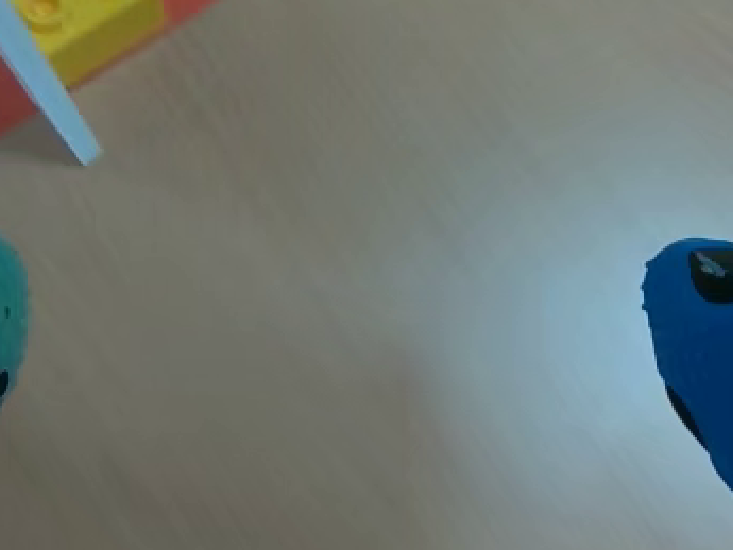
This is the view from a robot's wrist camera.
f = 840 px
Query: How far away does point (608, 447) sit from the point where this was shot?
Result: ~195 millimetres
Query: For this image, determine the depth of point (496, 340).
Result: ~198 millimetres
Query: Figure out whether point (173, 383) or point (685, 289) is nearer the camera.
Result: point (685, 289)
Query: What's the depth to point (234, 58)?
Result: ~206 millimetres
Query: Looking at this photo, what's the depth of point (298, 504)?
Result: ~191 millimetres
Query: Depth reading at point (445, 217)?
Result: ~202 millimetres
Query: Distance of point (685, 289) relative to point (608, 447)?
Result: ~102 millimetres
